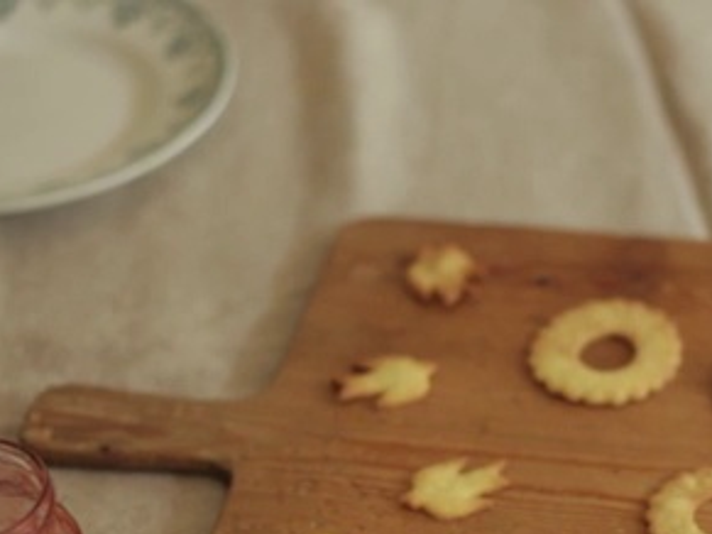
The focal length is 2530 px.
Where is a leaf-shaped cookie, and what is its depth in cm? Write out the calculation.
Position in the image: (453, 488)
Edge pixels: (402, 498), (507, 481)
Size in the image = sqrt((507 - 402)^2 + (498 - 481)^2) = 106 px
True size ≈ 3.8 cm
Distance from the camera = focal length * true size / size in the image = 2530 * 3.8 / 106 = 90.7 cm
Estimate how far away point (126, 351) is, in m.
1.000
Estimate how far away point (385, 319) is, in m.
0.993
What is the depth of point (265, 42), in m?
1.188
